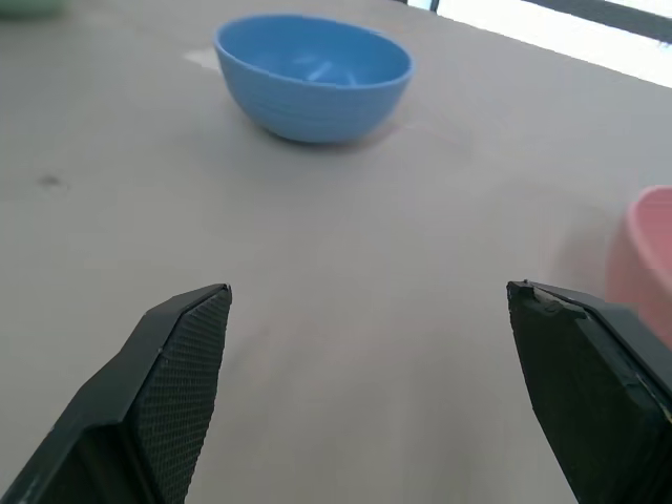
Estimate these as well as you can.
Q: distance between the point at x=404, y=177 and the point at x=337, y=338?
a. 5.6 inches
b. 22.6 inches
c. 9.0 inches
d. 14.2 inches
a. 5.6 inches
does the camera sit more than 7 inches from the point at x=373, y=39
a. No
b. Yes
b. Yes
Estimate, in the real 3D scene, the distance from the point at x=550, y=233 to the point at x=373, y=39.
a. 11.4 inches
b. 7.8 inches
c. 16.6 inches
b. 7.8 inches
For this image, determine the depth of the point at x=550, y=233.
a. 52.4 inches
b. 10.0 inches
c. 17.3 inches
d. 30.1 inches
b. 10.0 inches
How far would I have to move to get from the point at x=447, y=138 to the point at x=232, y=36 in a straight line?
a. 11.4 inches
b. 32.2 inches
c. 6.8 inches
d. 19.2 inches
c. 6.8 inches
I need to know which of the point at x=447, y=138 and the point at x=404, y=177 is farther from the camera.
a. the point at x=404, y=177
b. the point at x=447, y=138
b. the point at x=447, y=138
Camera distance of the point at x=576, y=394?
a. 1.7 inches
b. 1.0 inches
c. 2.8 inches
c. 2.8 inches
